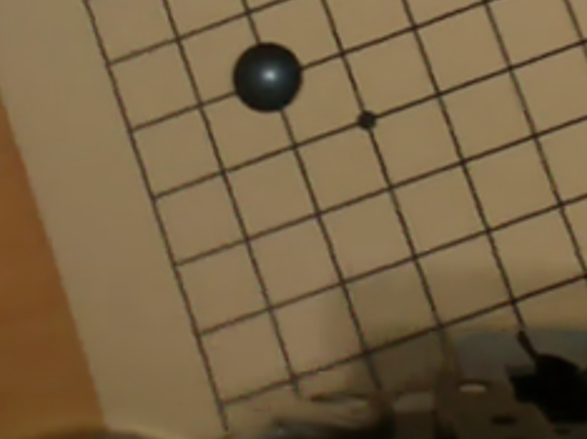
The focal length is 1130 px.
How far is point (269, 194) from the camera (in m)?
0.352
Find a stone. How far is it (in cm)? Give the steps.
Pixel: (264, 79)
Edges: (232, 77), (302, 77)
Size in pixels = 302 − 232 = 70 px
True size ≈ 2.2 cm
Distance = focal length × true size / size in pixels = 1130 × 2.2 / 70 = 35.5 cm
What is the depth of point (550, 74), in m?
0.352
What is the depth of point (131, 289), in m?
0.351
